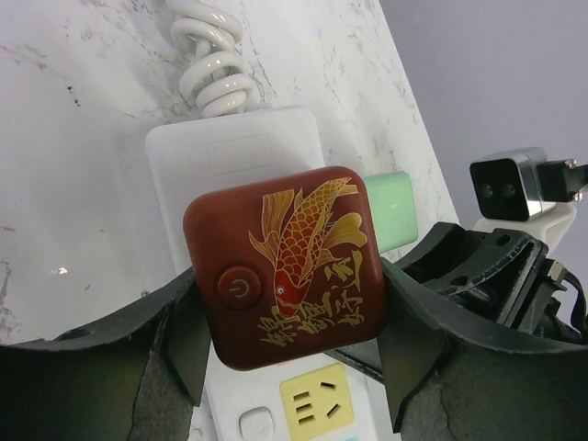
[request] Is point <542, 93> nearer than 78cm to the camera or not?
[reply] Yes
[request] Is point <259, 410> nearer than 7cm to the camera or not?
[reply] No
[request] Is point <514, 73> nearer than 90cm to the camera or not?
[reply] Yes
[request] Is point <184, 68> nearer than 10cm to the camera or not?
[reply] No
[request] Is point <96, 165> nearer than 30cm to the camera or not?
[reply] Yes
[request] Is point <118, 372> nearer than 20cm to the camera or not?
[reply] Yes
